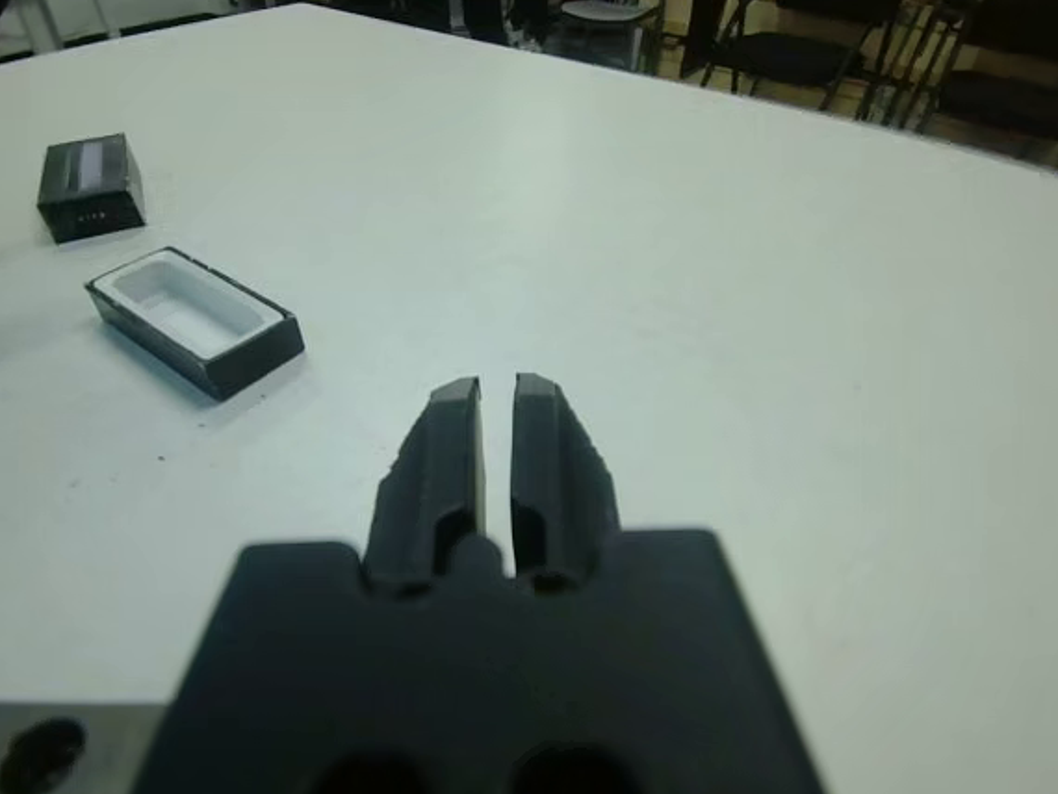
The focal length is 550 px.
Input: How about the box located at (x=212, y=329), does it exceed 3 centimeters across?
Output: yes
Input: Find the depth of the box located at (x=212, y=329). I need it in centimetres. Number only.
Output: 27.8
